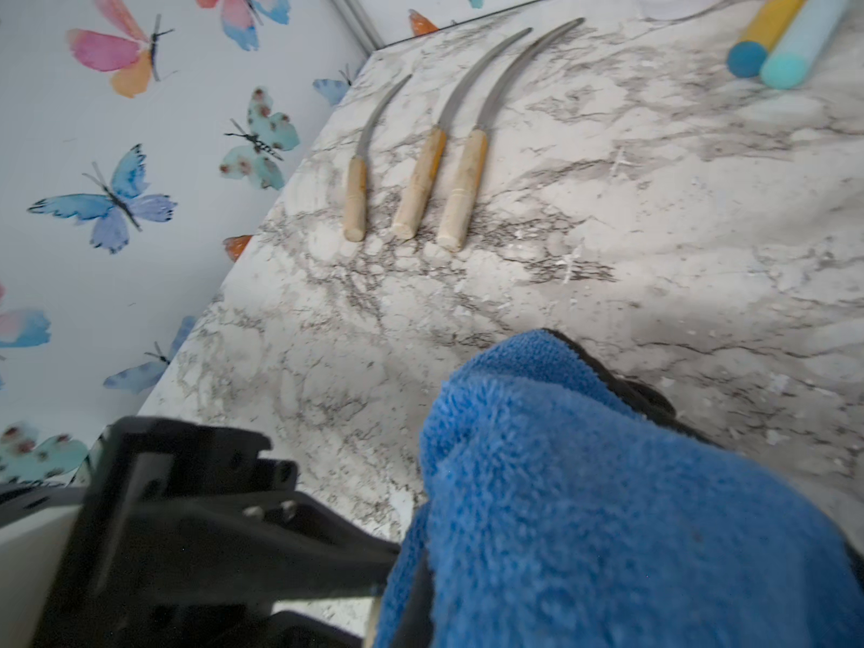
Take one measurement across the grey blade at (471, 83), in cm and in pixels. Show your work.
Real size ≈ 13.9 cm
Opposite edges: (438, 125), (511, 35)
Size in the image = √((511 - 438)² + (125 - 35)²) = 116 px
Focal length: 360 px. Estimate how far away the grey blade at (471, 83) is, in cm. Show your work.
Distance from the camera = focal length · real size / size in the image = 360 · 13.9 / 116 = 43.1 cm
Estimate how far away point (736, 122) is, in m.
0.25
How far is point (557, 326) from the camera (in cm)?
25.0
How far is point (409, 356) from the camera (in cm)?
30.5
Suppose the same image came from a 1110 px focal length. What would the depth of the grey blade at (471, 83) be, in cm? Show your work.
Distance from the camera = focal length · real size / size in the image = 1110 · 13.9 / 116 = 133.0 cm
